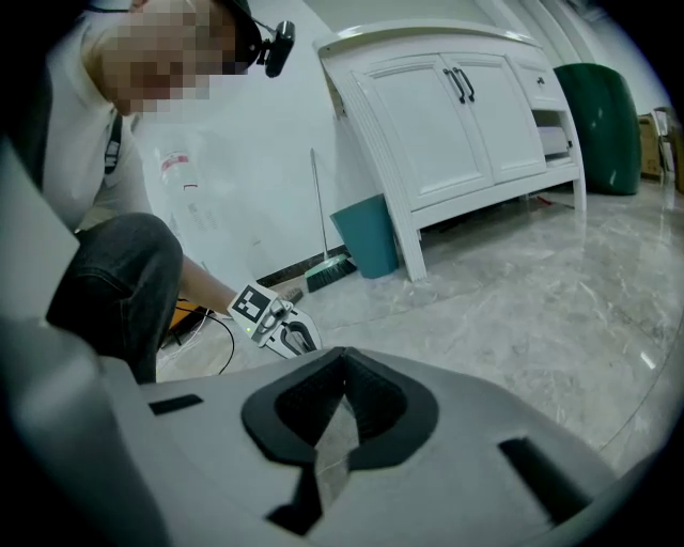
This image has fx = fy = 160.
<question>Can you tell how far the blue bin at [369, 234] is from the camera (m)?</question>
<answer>about 0.556 m</answer>
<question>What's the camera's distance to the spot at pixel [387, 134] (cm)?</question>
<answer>about 35.5 cm</answer>
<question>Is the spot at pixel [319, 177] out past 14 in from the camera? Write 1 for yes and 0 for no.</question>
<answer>1</answer>
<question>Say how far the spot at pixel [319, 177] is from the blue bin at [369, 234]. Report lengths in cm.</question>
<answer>about 56.3 cm</answer>
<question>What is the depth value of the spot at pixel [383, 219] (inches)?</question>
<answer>about 21.7 in</answer>
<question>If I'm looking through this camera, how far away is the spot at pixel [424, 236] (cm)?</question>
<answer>about 83.1 cm</answer>
